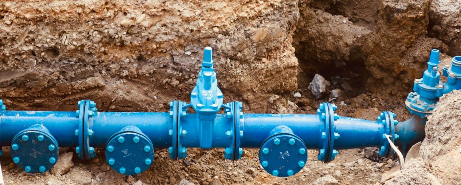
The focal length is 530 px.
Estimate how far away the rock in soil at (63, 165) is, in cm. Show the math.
Edges: (72, 152), (56, 176)
Physical size ≈ 20.1 cm
Apparent size = √((72 - 56)² + (176 - 152)²) = 29 px
Distance from the camera = focal length × physical size / apparent size = 530 × 20.1 / 29 = 367.3 cm
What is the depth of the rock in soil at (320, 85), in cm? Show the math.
Edges: (311, 80), (328, 93)
Physical size ≈ 21.8 cm
Apparent size = √((328 - 311)² + (93 - 80)²) = 21 px
Distance from the camera = focal length × physical size / apparent size = 530 × 21.8 / 21 = 550.2 cm
